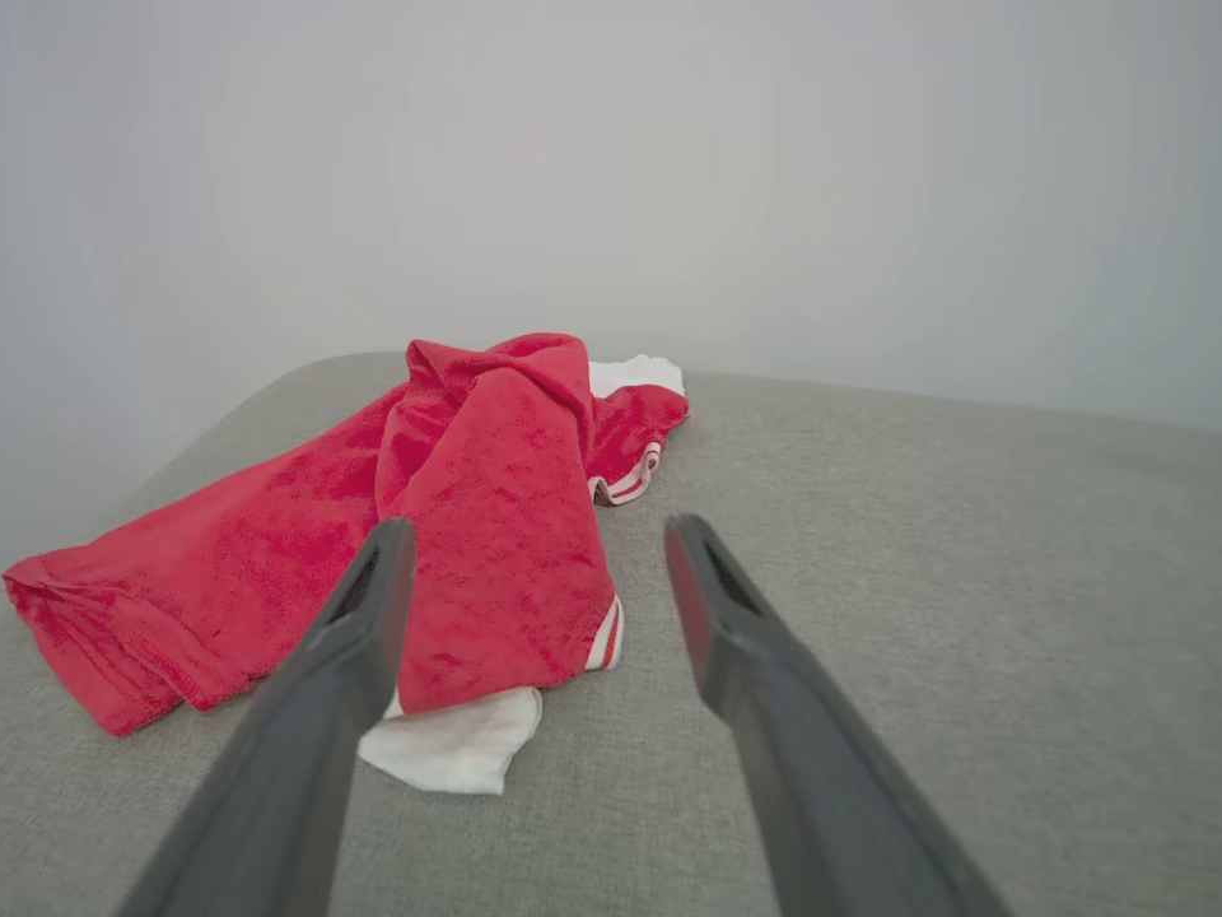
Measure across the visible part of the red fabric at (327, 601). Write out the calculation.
True size ≈ 30.6 cm
Opposite edges: (103, 726), (685, 403)
Size in pixels = √((685 - 103)² + (726 - 403)²) = 666 px
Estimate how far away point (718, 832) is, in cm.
18.9
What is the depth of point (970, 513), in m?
0.30
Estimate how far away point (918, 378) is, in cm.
58.5
